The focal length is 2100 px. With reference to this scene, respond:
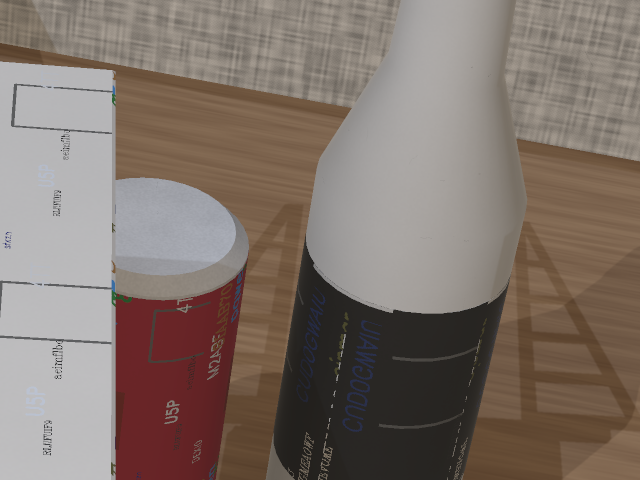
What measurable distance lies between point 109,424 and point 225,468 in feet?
1.075

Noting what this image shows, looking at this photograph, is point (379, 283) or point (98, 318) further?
point (379, 283)

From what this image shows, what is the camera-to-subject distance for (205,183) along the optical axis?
2.699ft

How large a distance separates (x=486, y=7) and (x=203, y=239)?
0.097m

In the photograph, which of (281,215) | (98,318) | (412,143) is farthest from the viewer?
(281,215)

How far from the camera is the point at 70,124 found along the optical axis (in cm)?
44.0

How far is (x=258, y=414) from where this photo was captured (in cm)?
71.3

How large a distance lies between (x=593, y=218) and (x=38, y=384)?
19.59 inches

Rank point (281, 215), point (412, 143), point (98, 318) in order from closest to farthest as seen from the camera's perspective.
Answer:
point (98, 318) < point (412, 143) < point (281, 215)

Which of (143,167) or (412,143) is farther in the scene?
(143,167)

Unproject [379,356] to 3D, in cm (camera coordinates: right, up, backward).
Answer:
(1.7, -3.3, -58.9)

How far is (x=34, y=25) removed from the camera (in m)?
0.958

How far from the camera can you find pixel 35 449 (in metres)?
0.356

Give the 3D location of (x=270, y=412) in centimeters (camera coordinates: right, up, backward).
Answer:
(-1.7, -5.9, -71.5)

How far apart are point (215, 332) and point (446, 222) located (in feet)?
0.226

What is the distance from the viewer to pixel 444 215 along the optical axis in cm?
56.4

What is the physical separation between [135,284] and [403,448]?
10.8cm

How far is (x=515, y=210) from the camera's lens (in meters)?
0.579

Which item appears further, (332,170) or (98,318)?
(332,170)

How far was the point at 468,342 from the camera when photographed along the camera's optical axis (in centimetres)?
59.3

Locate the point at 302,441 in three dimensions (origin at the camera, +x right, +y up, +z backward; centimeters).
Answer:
(-0.5, -6.0, -62.0)

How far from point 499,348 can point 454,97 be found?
0.223 metres

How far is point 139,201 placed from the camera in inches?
22.49
